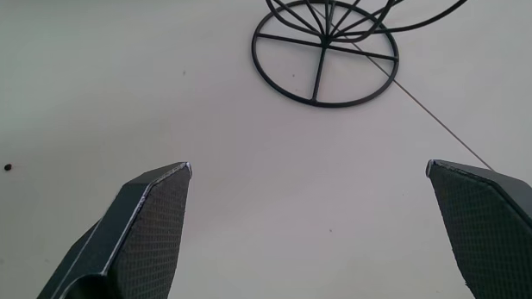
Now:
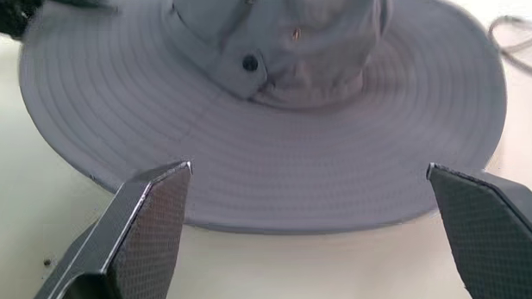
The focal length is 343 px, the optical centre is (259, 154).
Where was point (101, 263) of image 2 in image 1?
on the gripper
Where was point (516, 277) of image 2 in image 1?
on the gripper
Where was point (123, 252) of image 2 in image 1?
on the gripper
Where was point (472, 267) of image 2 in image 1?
on the gripper
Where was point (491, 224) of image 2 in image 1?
on the gripper
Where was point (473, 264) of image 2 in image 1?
on the gripper
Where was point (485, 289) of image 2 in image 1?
on the gripper
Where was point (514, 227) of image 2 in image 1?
on the gripper
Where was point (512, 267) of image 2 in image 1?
on the gripper
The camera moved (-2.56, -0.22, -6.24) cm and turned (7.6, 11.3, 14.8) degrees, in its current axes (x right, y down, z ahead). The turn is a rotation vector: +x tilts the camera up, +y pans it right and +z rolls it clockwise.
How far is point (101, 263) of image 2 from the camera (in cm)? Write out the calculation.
In image 1: it moves with the camera, so can't triangulate
Depth by eye ≈ 5.6 cm
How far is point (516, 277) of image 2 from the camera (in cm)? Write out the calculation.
In image 1: it moves with the camera, so can't triangulate
Depth by eye ≈ 6.5 cm
